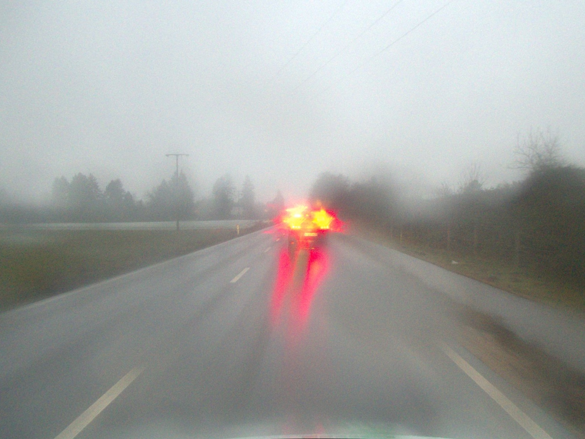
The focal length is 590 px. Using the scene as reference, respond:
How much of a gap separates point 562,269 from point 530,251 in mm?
5189

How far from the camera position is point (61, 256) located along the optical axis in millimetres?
42577

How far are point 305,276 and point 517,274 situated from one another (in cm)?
754

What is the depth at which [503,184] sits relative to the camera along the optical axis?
52833 millimetres

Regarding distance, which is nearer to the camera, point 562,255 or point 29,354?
point 29,354

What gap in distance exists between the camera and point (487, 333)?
850cm

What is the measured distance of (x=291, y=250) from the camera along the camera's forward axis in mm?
22179

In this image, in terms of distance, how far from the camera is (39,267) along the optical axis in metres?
34.6

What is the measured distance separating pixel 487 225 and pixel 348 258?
24.3 feet

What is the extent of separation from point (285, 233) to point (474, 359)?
51.6 feet

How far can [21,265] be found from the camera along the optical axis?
36.5m

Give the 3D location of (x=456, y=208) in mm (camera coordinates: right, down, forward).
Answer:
(11857, -762, 42207)

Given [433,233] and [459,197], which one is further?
[459,197]

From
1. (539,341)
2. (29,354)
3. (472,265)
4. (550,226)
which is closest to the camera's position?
(29,354)

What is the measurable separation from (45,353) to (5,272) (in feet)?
90.6

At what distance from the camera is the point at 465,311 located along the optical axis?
10.4 meters

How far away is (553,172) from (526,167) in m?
4.41

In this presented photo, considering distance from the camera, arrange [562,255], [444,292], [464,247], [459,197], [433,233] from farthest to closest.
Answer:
[459,197]
[433,233]
[464,247]
[562,255]
[444,292]

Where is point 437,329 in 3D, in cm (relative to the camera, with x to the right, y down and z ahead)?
(206, 149, 831)

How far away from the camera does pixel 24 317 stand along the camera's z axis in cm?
1050

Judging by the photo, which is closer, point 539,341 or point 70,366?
point 70,366

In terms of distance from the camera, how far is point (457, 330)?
8.31 metres

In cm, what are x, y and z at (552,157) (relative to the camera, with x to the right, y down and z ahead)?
(1978, -447, 4416)
